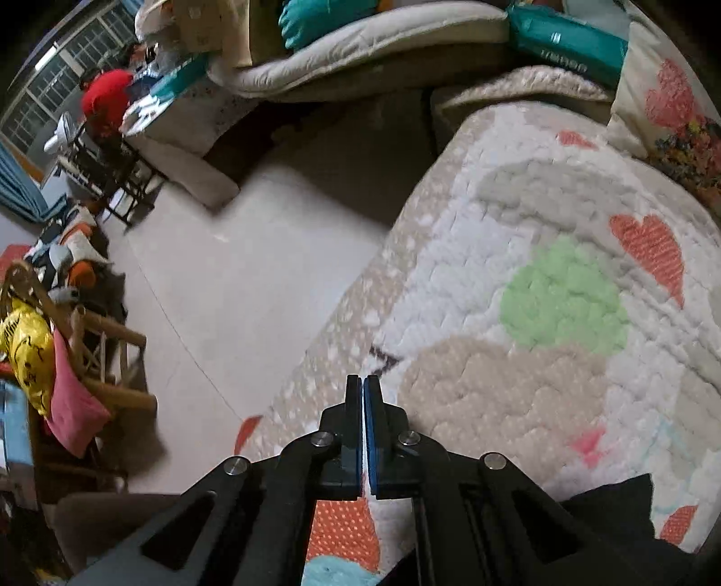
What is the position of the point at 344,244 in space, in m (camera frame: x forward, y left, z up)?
(0.641, 0.029, 0.156)

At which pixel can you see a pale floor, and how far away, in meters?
[253, 270], 0.701 meters

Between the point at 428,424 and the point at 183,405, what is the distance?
73.8cm

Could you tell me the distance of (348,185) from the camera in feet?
2.31

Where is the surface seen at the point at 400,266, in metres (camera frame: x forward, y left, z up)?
(0.200, -0.032, 0.032)

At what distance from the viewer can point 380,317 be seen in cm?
19.0

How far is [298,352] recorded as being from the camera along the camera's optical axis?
58.4 centimetres

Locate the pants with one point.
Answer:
(613, 509)

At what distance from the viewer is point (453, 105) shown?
0.816 ft

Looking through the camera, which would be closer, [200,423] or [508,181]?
[508,181]

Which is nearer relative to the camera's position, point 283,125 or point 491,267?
point 491,267

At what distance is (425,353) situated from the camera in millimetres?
162

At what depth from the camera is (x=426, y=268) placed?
18.5 cm

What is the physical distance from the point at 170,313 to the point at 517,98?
3.290 feet

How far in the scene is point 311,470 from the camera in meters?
0.06

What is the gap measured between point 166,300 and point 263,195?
0.49 meters

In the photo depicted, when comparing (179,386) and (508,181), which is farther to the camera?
(179,386)

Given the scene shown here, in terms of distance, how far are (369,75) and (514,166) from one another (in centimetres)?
22.8

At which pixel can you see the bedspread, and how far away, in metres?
(540, 315), 0.141 metres

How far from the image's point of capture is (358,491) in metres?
0.06
